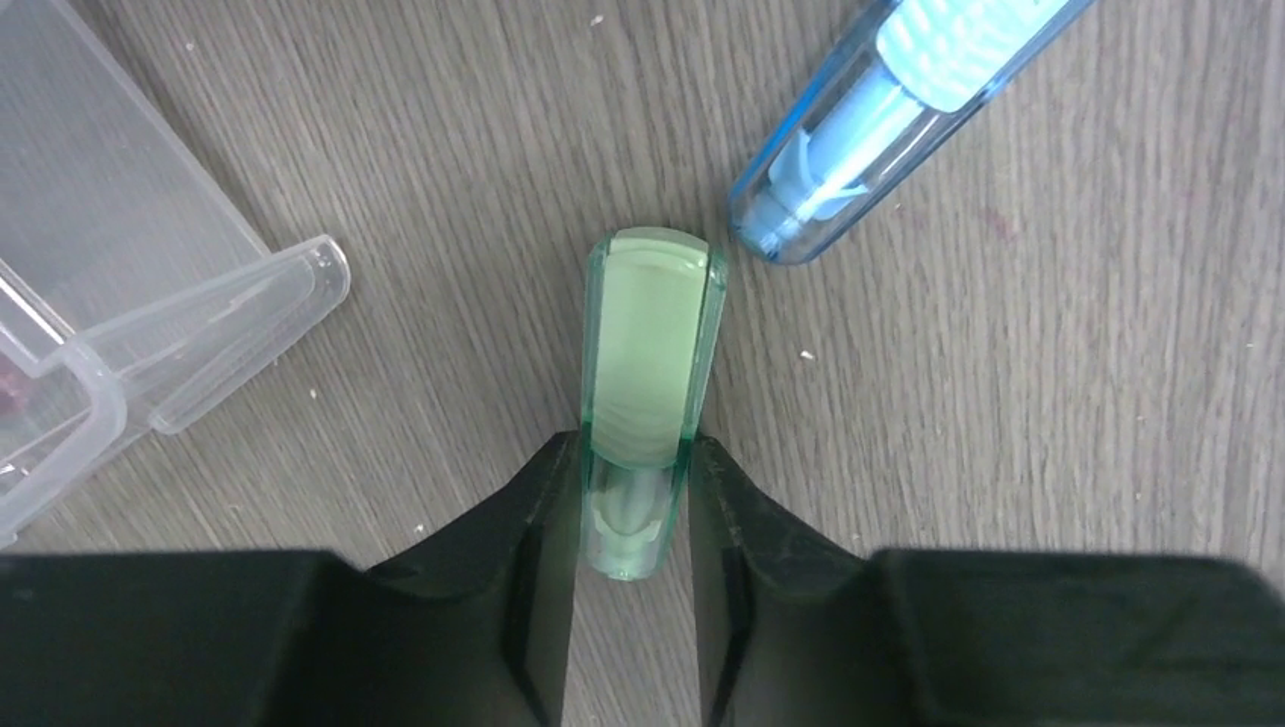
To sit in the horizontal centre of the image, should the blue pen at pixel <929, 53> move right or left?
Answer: left
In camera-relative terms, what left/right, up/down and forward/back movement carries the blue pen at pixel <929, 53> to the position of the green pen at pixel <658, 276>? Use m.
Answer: left by 0.041 / down by 0.032 / forward by 0.021
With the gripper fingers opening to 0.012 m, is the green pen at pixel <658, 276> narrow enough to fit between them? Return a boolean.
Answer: False
